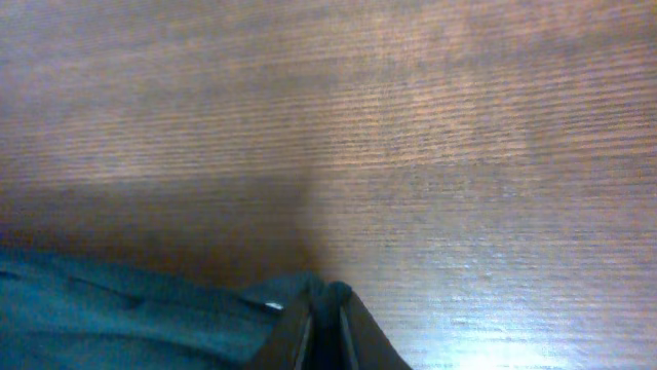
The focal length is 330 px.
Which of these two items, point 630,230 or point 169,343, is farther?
point 169,343

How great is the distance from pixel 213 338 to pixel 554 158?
17.0 centimetres

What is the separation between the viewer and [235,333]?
150 millimetres

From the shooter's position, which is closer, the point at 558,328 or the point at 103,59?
the point at 558,328

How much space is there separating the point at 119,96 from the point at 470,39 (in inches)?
6.61

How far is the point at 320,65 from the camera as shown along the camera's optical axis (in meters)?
0.152

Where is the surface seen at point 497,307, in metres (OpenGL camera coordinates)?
(0.074, -0.054, -0.143)

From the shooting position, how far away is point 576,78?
0.456 feet

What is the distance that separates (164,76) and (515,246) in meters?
0.179

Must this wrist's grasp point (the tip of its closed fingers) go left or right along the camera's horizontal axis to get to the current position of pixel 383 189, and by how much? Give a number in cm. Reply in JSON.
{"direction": "right", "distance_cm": 2.6}

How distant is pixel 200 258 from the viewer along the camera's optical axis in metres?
0.160

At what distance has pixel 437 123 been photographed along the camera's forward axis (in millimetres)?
146

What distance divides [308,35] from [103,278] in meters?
0.152

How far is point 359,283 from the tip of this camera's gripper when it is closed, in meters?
0.059

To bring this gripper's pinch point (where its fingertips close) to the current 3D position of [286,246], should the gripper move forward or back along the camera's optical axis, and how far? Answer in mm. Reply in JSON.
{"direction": "forward", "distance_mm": 60}

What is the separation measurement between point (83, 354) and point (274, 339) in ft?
0.510

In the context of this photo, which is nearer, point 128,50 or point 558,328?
point 558,328

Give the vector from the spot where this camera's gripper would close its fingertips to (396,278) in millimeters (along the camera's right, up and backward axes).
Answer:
(32, -7, -54)

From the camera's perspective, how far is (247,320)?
15.1 centimetres

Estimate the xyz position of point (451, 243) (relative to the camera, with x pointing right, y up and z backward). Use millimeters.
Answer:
(55, -26, -145)

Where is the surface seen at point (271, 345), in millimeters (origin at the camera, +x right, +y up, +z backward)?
(-10, -30, -62)

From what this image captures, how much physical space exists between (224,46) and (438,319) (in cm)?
15.9

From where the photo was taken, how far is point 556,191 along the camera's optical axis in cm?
14.0

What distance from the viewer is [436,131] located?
0.146 metres

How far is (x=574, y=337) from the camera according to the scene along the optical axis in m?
0.139
